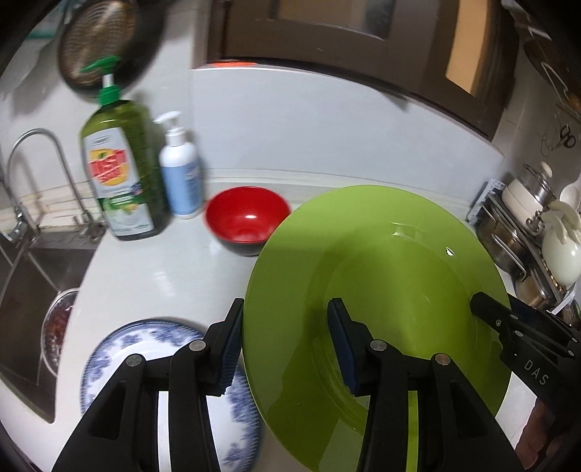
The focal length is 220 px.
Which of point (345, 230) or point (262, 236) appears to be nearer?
point (345, 230)

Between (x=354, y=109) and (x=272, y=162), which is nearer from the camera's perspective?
(x=354, y=109)

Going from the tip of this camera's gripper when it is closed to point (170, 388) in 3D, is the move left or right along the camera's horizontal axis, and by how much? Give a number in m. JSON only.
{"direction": "left", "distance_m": 0.036}

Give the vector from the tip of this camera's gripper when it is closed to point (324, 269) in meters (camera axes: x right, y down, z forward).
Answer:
(0.023, -0.020, 0.006)

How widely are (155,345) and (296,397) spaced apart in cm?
20.5

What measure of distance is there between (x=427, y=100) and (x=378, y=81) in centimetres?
16.0

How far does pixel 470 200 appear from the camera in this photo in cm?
48.8

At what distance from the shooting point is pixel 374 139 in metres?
0.360

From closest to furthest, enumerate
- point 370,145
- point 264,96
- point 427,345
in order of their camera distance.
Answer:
point 427,345 → point 264,96 → point 370,145

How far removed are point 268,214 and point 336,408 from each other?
0.292 meters

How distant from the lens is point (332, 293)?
133mm

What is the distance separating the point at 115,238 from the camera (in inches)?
12.37

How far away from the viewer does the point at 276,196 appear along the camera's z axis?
0.334 m

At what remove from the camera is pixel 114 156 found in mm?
205

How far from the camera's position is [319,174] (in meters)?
0.410

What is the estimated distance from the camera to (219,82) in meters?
0.261

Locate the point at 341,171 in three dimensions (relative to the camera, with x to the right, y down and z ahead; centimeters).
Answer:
(10.3, -14.6, 40.8)

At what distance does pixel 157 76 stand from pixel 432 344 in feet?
1.519

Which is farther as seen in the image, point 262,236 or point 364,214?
point 262,236

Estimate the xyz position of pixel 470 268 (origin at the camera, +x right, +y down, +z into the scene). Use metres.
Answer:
(0.157, 0.019, 0.144)

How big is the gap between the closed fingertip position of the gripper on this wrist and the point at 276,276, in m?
0.021

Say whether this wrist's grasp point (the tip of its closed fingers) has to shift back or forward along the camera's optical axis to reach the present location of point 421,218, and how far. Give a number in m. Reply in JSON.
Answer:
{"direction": "forward", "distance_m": 0.033}

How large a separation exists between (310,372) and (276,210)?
26.6 cm

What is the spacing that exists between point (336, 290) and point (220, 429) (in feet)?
0.638

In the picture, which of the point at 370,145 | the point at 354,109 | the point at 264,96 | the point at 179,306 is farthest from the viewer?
the point at 370,145

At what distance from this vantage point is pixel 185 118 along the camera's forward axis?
0.296 m

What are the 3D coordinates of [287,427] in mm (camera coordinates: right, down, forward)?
(0, 85, 80)
